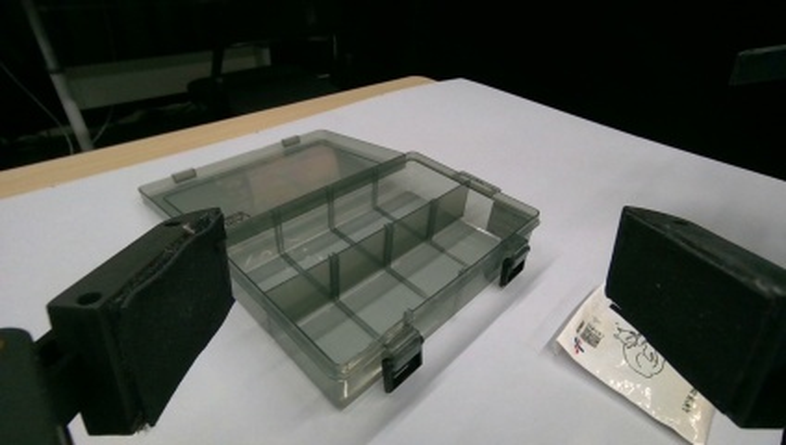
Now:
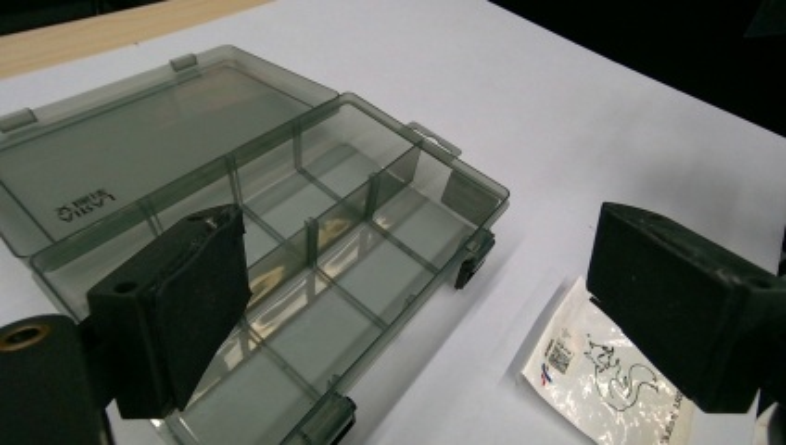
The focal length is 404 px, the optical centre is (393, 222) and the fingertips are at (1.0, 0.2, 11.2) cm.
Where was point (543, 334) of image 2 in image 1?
[574, 315]
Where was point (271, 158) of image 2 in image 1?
[354, 201]
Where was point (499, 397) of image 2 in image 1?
[540, 363]
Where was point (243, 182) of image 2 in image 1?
[336, 212]
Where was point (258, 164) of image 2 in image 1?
[346, 200]
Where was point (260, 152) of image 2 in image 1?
[348, 190]
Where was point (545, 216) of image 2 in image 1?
[576, 242]
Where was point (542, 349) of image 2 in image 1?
[574, 326]
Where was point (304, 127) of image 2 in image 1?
[380, 174]
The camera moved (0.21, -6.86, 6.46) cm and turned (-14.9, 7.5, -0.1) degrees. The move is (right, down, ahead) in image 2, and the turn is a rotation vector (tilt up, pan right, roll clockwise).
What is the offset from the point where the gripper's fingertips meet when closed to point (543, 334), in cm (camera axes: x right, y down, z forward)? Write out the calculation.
Match in image 1: (574, 315)
Lens distortion: small
Without the rotation = (574, 315) rotated by (14.9, -7.5, 0.1) degrees = (510, 207)
Disparity in y = 207 - 334 = -127 px
Pixels from centre = 207 - 222 = -15 px
Depth = (focal length * move down - pixels from centre * move ahead) / disparity = (404 * (-6.86) - (-15) * 6.46) / (-127) = (-2771.44 - (-96.9)) / (-127) = -2674.54 / (-127) = 21.1 cm
Right of the camera = (x - centre x) * depth / focal length = (543 - 393) * 21.1 / 404 = 7.8 cm
Down from the camera = (y - centre y) * depth / focal length = (334 - 222) * 21.1 / 404 = 5.8 cm
Offset = (right, down, depth) - fingertips = (7.8, 5.8, 21.1) - (1.0, 0.2, 11.2) = (6.8, 5.6, 9.9) cm
Between the fingers? no
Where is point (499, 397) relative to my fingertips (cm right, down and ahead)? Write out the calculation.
Match in image 1: (540, 363)
Lens distortion: small
Without the rotation = (540, 363) rotated by (14.9, -7.5, 0.1) degrees = (476, 250)
Disparity in y = 250 - 397 = -147 px
Pixels from centre = 250 - 222 = 28 px
Depth = (focal length * move down - pixels from centre * move ahead) / disparity = (404 * (-6.86) - 28 * 6.46) / (-147) = (-2771.44 - 180.88) / (-147) = -2952.32 / (-147) = 20.1 cm
Right of the camera = (x - centre x) * depth / focal length = (499 - 393) * 20.1 / 404 = 5.3 cm
Down from the camera = (y - centre y) * depth / focal length = (397 - 222) * 20.1 / 404 = 8.7 cm
Offset = (right, down, depth) - fingertips = (5.3, 8.7, 20.1) - (1.0, 0.2, 11.2) = (4.3, 8.5, 8.9) cm
Between the fingers? no
